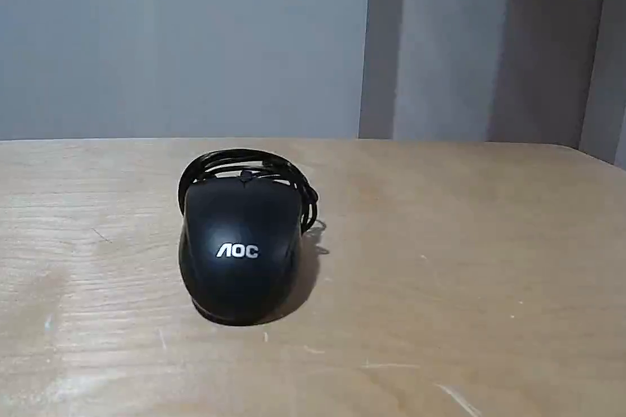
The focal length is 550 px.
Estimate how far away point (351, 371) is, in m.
0.20
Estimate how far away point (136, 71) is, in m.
1.43
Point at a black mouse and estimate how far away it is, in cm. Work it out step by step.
Position in the image: (245, 200)
Edge pixels: (180, 236), (301, 236)
Size in pixels = 301 − 180 = 121 px
True size ≈ 5.4 cm
Distance = focal length × true size / size in pixels = 550 × 5.4 / 121 = 24.5 cm
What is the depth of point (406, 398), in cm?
19.0
